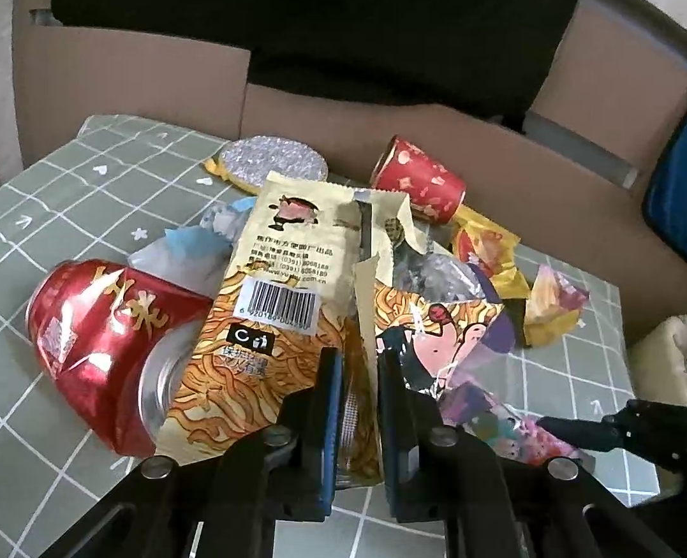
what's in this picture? a black gripper is reaching over a pile of empty snack wrappers, a red can and other litter on a grey-green cloth with white grid lines.
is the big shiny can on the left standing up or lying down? it's lying tipped over on its side.
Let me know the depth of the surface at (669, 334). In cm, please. approx. 30.7 centimetres
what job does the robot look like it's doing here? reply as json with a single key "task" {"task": "picking up trash from a table"}
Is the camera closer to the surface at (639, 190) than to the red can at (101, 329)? no
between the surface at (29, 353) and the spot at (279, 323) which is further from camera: the surface at (29, 353)
